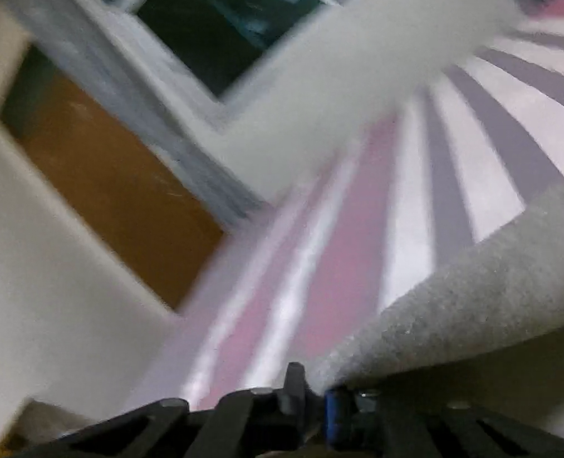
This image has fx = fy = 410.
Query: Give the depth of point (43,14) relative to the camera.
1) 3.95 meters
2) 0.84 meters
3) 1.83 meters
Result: 3
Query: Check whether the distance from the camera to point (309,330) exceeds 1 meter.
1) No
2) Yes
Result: 1
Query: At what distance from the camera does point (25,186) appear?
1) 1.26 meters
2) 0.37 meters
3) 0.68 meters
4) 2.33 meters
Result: 4
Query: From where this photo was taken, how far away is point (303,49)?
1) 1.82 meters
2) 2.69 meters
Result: 1
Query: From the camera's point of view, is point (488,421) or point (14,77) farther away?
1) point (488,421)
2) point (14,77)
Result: 2
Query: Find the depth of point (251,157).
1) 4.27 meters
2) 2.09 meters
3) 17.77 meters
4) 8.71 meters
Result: 2
